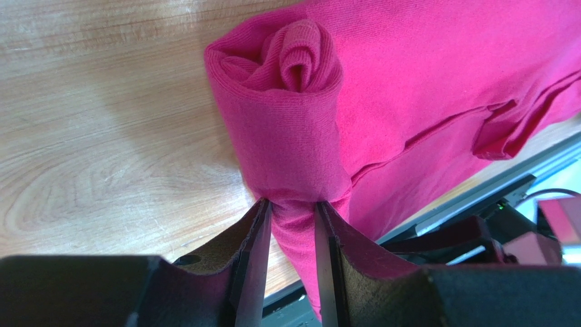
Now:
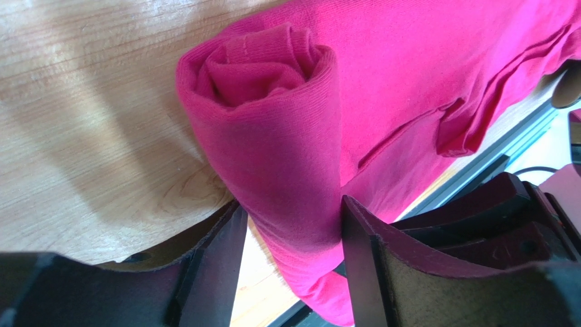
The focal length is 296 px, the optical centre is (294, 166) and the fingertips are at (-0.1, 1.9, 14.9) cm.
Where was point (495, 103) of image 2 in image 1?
[541, 115]
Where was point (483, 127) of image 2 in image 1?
[525, 136]
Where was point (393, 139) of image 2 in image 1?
[440, 128]
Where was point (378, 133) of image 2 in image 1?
[430, 118]
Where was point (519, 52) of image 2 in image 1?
[575, 70]
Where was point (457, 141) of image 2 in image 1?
[496, 145]
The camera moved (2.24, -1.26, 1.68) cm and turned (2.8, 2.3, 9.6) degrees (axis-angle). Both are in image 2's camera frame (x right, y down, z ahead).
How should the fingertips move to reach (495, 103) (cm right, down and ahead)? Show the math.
In image 1: (541, 115)
Lens distortion: small, but there's too little parallax to triangulate reliably
Estimated depth ≈ 25.4 cm
Right of the camera ≈ 17.5 cm
Down from the camera ≈ -5.5 cm
Offset = (right, down, depth) - fingertips = (17.5, -5.5, 25.4) - (-0.1, 1.9, 14.9) = (17.6, -7.4, 10.5) cm
Between the fingers? no
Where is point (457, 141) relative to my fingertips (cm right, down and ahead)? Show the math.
In image 1: (496, 145)
Lens distortion: small, but there's too little parallax to triangulate reliably
Estimated depth ≈ 24.7 cm
Right of the camera = (x - centre x) × depth / focal length = (457 - 294) × 24.7 / 296 = 13.6 cm
Down from the camera = (y - centre y) × depth / focal length = (141 - 166) × 24.7 / 296 = -2.1 cm
Offset = (right, down, depth) - fingertips = (13.6, -2.1, 24.7) - (-0.1, 1.9, 14.9) = (13.7, -4.0, 9.8) cm
Between the fingers? no
